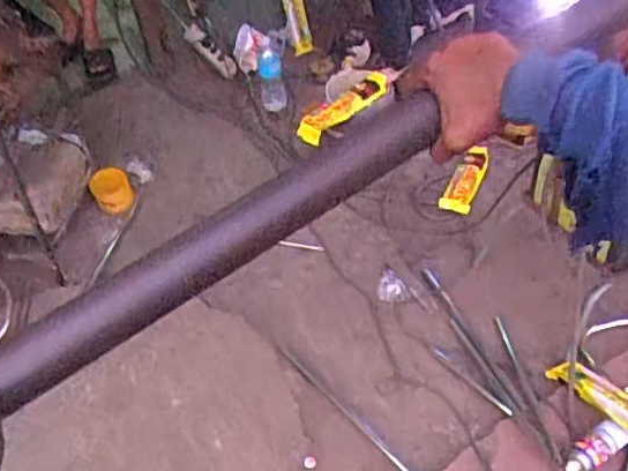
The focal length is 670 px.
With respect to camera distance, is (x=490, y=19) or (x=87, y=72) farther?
(x=490, y=19)

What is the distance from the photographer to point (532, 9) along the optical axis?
2.406 meters

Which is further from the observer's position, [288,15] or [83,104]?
[288,15]

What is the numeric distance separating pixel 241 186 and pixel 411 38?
927 mm

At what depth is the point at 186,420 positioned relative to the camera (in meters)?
1.532

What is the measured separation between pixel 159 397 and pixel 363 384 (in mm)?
480

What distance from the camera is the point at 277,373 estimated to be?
160.0 cm

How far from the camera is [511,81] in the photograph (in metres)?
0.530

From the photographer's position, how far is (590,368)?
1487mm

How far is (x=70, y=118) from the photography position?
216.2 cm

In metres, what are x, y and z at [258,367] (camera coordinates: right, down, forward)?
(-0.136, 0.325, 1.615)

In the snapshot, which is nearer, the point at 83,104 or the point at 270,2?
the point at 83,104

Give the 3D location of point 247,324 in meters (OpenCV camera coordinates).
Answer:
(-0.170, 0.232, 1.704)

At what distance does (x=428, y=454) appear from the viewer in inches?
55.70

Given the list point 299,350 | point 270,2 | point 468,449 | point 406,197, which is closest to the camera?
point 468,449

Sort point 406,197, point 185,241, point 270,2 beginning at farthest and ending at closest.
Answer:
point 270,2 > point 185,241 > point 406,197

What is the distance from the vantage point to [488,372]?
1.559 m

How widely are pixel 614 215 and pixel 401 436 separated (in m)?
1.083

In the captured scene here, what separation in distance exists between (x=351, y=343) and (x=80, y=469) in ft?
2.312

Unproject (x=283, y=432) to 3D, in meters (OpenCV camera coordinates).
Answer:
(-0.069, 0.444, 1.472)

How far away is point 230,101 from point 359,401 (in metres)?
1.280

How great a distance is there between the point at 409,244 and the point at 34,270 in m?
1.051

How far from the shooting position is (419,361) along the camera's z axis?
5.431 feet
